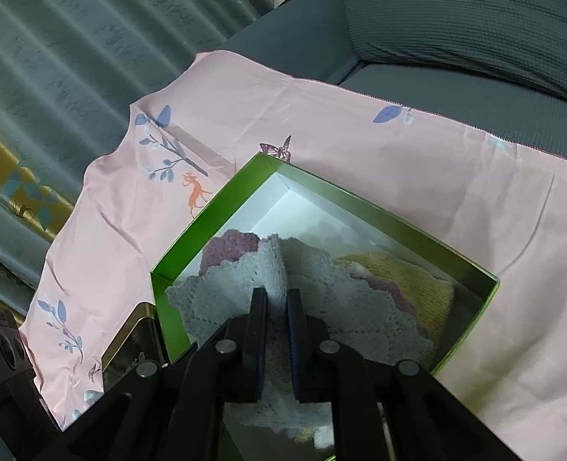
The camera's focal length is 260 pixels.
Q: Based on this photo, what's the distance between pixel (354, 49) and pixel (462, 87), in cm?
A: Around 29.3 cm
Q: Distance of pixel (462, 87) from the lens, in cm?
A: Around 28.7 cm
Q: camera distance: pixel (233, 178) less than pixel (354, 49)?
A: Yes
